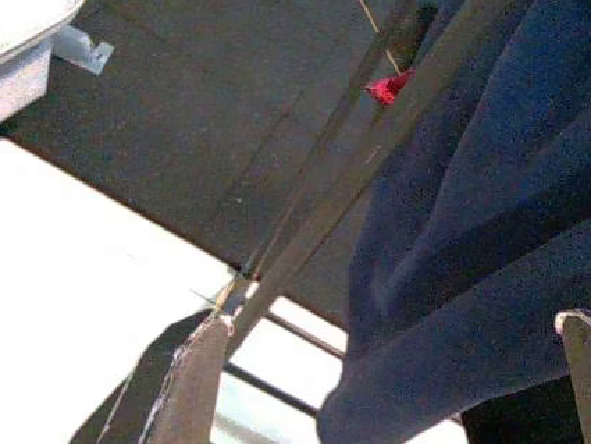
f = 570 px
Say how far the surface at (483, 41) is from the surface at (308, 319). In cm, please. 79 centimetres
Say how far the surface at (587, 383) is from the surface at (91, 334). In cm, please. 82 centimetres
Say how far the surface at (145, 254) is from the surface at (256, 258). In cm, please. 21 centimetres
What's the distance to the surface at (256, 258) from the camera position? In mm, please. 833 millimetres
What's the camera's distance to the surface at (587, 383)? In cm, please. 10 centimetres
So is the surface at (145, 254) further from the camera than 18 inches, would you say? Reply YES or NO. YES
